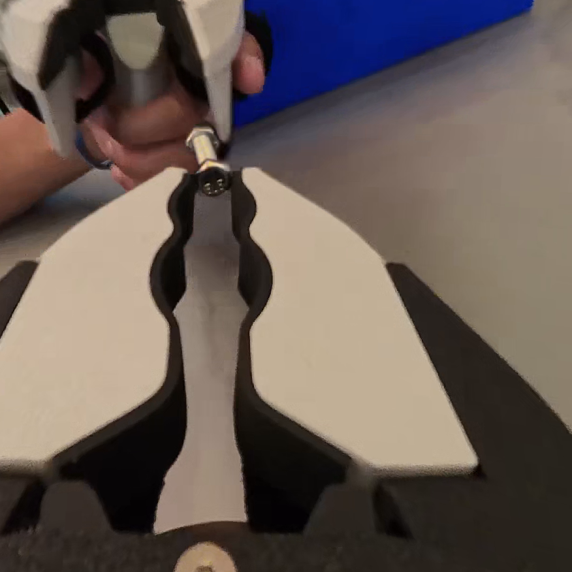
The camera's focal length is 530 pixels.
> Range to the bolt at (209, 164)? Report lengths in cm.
Around 13.4 cm.
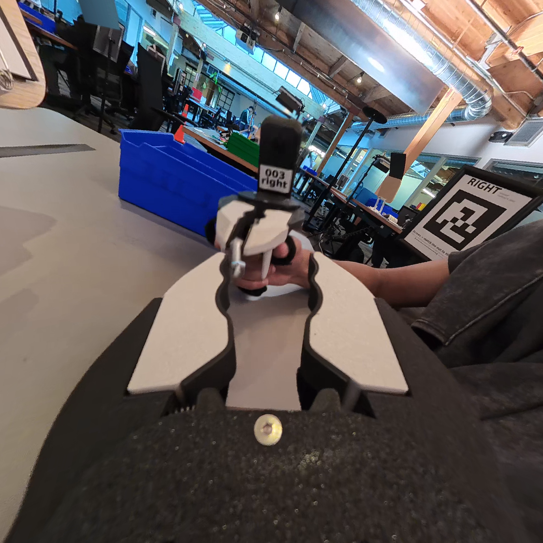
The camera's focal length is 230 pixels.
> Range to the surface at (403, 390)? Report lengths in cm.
Around 6.0 cm.
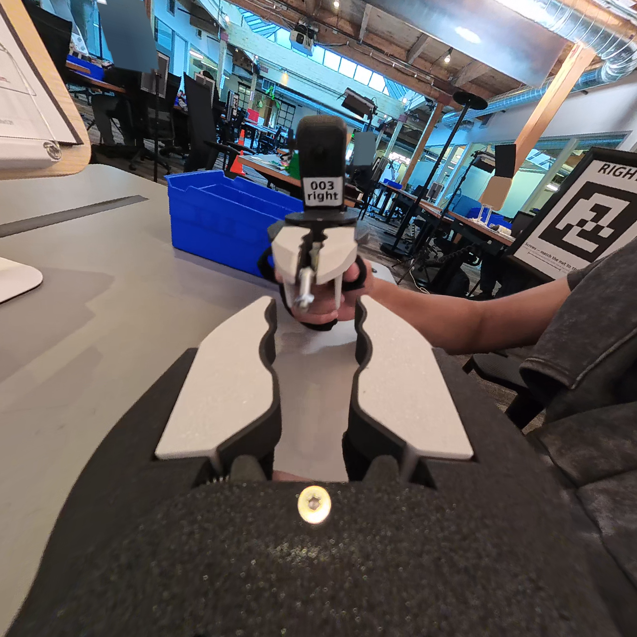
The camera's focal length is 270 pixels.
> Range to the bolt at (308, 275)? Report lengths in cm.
Around 16.7 cm.
